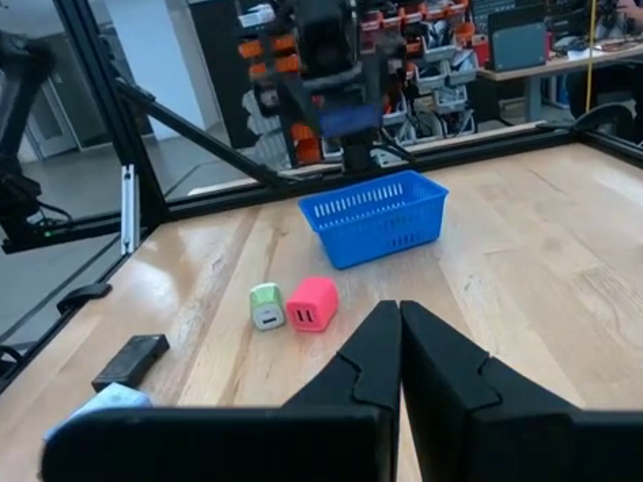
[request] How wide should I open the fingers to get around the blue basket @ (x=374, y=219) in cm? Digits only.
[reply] 13.9
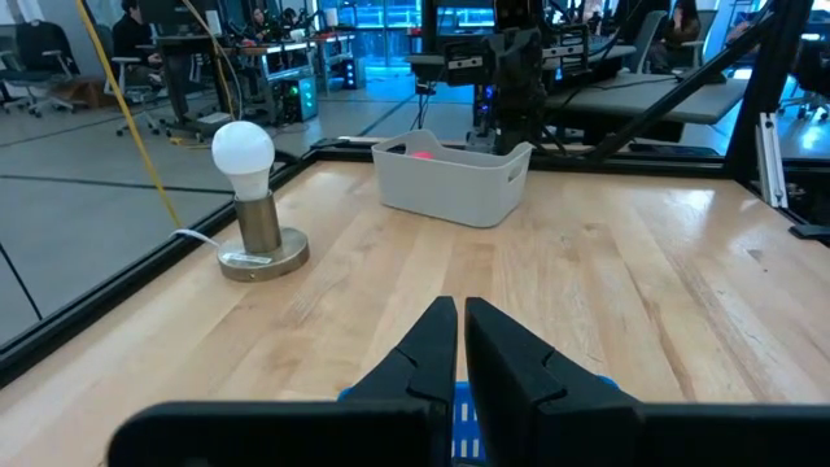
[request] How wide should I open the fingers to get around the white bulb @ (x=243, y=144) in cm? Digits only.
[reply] 5.4
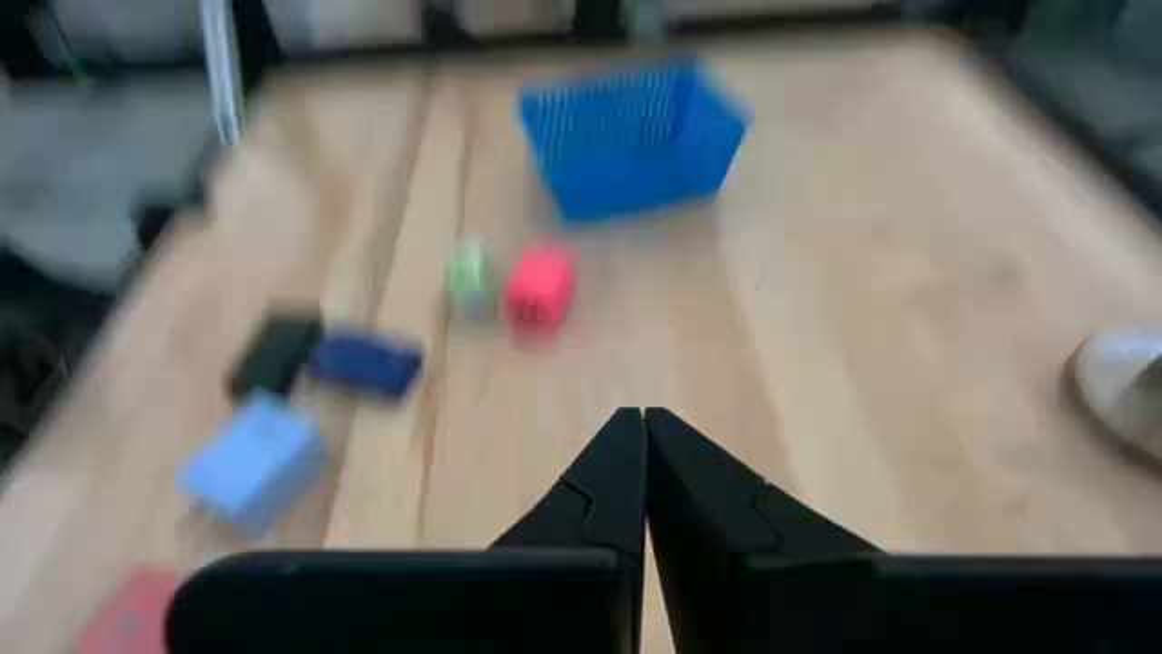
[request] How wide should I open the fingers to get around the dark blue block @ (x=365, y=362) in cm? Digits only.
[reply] 3.3
